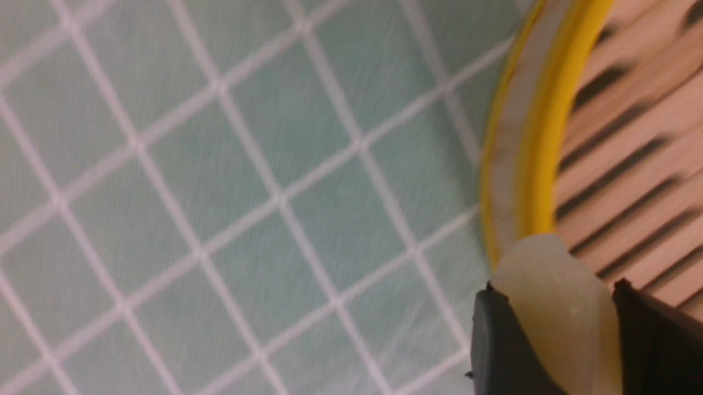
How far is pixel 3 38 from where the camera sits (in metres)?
0.201

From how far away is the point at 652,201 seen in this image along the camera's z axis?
0.182m

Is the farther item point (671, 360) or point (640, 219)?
point (640, 219)

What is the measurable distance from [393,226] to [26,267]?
0.529 feet

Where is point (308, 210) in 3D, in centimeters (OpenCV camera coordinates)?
(-2.3, 0.2, 21.3)

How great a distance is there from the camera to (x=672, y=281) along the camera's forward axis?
188mm

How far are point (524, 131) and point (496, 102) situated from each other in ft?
0.163

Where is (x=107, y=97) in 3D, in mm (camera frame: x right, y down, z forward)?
(-104, -45, 206)

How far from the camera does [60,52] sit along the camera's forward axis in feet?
0.664

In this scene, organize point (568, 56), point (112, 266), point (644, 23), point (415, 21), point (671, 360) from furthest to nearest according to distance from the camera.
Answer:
point (112, 266), point (415, 21), point (644, 23), point (568, 56), point (671, 360)

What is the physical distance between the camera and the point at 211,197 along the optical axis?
21.2 cm

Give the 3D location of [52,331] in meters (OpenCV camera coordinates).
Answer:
(-0.137, 0.056, 0.222)

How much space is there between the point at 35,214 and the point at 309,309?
0.407 feet

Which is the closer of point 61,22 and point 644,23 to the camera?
point 644,23

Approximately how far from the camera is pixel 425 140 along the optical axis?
0.679ft

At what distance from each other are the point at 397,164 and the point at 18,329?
18.4 cm

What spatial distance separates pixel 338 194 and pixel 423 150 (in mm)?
40

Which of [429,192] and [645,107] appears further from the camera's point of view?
[429,192]

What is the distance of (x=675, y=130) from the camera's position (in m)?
0.177

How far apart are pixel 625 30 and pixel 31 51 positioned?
22.6 cm

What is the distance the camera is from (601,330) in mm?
105

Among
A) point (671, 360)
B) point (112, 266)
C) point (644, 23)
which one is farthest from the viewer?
point (112, 266)

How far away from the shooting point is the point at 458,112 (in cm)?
20.5
